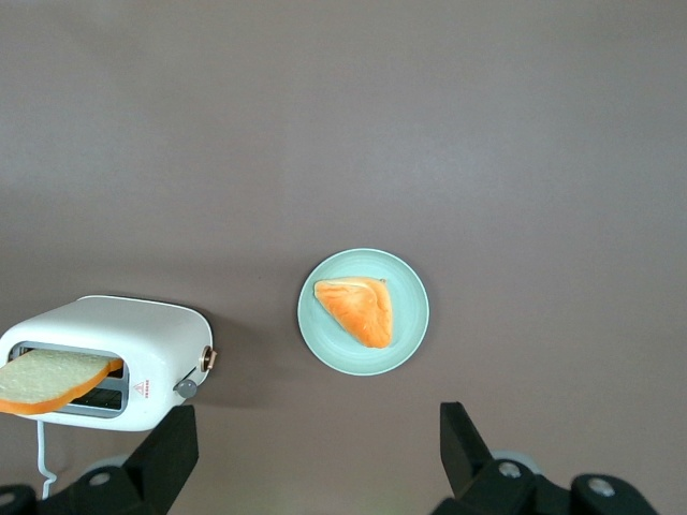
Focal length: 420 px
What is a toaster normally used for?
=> It is used to brown slices of bread with heat.
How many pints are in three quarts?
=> There are six pints in three quarts.
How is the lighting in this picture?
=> The lighting is soft and fairly even, with faint shadows and a mild sheen on the surface.
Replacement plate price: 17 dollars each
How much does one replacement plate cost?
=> 17 dollars
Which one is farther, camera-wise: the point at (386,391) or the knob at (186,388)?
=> The point at (386,391)
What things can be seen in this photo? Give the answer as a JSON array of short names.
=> ["toaster", "slice of bread", "plate", "piece of bread or pastry", "power cord", "gripper fingers", "table surface"]
